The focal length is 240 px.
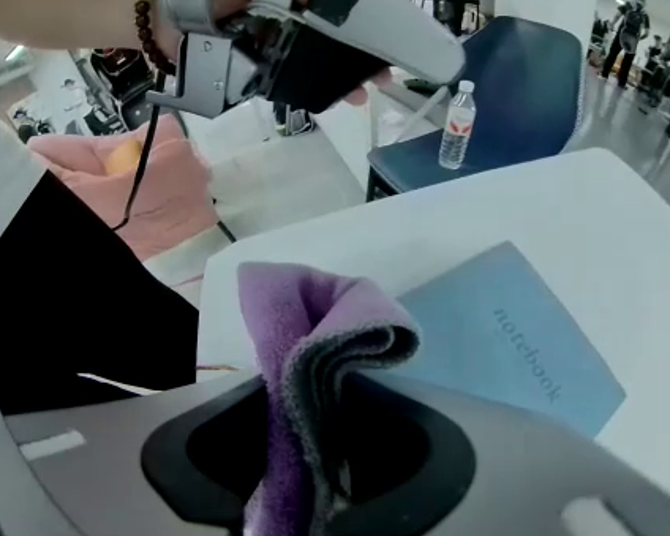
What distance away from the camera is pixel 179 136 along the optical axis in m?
0.671

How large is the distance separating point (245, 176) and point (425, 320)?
1.700 metres

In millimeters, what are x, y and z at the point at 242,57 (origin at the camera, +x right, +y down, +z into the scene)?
(-48, -115, 97)

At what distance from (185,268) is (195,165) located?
0.670 m

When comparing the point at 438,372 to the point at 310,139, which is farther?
the point at 310,139

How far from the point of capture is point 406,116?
139.1cm

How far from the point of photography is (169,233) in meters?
0.781

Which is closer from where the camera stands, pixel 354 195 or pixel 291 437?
pixel 291 437

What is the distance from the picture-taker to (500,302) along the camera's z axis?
15.9cm

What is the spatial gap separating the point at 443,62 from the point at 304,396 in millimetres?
162

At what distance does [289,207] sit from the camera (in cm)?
131.8

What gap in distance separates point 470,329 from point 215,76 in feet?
0.741

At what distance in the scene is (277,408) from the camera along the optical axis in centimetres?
8.9

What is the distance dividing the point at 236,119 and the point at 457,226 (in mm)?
2740

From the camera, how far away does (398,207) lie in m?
0.221

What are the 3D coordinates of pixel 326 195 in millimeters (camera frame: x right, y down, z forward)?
(-47, -421, 1338)

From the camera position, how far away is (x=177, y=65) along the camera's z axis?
98 mm

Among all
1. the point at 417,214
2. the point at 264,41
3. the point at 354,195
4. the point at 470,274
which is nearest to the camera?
the point at 264,41

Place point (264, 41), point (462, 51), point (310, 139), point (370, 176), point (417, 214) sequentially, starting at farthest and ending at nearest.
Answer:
point (310, 139) → point (370, 176) → point (417, 214) → point (264, 41) → point (462, 51)

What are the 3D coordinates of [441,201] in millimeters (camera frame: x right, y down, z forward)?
(105, -64, 220)

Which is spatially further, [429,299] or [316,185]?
[316,185]

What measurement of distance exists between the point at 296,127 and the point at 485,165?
5.193ft

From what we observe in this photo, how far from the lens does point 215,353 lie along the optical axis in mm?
164
